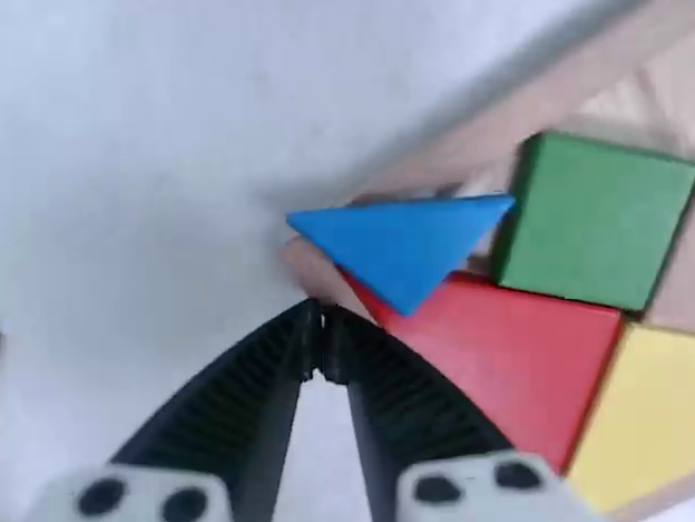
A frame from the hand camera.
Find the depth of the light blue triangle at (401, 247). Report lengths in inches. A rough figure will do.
around 4 in
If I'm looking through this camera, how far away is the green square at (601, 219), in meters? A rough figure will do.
around 0.11 m
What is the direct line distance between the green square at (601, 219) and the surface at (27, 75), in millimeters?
around 130 mm
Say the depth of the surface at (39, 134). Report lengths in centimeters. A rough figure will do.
around 12 cm
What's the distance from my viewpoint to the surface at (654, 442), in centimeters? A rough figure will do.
around 12 cm
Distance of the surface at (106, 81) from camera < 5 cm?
no
